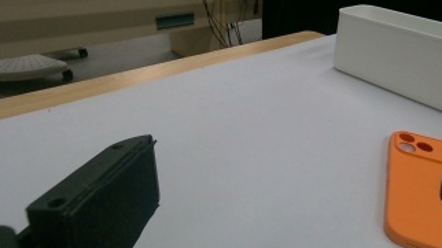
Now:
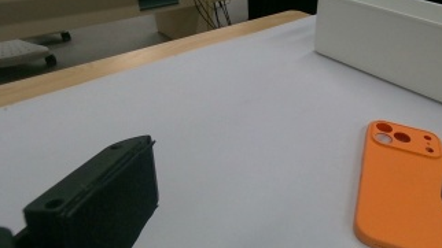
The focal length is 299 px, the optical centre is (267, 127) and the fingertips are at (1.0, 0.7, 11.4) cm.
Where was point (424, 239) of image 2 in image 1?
out of view
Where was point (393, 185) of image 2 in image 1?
[419, 190]
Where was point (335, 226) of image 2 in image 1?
[364, 226]
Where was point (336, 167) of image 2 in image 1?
[363, 173]
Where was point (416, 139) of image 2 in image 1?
[438, 148]
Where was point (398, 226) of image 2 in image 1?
[428, 227]
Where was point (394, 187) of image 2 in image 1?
[421, 191]
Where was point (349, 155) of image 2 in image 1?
[374, 162]
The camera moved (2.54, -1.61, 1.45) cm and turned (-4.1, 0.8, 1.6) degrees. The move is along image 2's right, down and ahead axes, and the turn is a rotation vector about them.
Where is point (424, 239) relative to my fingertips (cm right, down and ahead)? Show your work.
In image 1: out of view, so can't triangulate
Estimated depth ≈ 21.1 cm
Right of the camera ≈ 11.2 cm
Down from the camera ≈ 8.0 cm
Offset = (right, down, depth) − fingertips = (11.2, 8.0, 21.1) − (1.0, 0.7, 11.4) = (10.2, 7.3, 9.7) cm
If I closed now, would that point be between the fingertips? no
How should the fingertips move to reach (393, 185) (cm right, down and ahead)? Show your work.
In image 1: (419, 190)
Lens distortion: small
With the camera's turn undone = (419, 190) rotated by (4.1, -0.8, -1.6) degrees = (413, 163)
Shift in y = 163 − 185 = -22 px
Pixels from centre = 163 − 127 = 36 px
Depth = (focal length × move down − pixels from centre × move ahead) ÷ shift = (299 × (-1.61) − 36 × 1.45) ÷ (-22) = (-481.39 − 52.2) ÷ (-22) = -533.59 ÷ (-22) = 24.3 cm
Right of the camera = (x − centre x) × depth ÷ focal length = (393 − 267) × 24.3 ÷ 299 = 10.2 cm
Down from the camera = (y − centre y) × depth ÷ focal length = (185 − 127) × 24.3 ÷ 299 = 4.7 cm
Offset = (right, down, depth) − fingertips = (10.2, 4.7, 24.3) − (1.0, 0.7, 11.4) = (9.2, 4.0, 12.9) cm
If I closed now, would that point be between the fingertips? no
